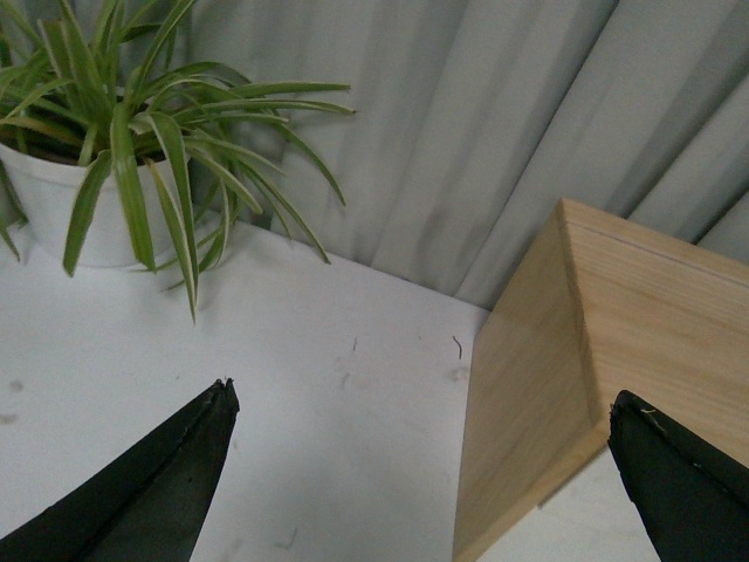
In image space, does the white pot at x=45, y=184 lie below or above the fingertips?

above

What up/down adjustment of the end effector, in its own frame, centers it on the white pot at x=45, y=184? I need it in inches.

down 2.1 in

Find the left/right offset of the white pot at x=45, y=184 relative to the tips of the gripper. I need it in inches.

left 11.6 in

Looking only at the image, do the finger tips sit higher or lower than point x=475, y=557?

higher

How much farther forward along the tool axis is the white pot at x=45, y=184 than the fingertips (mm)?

315 mm

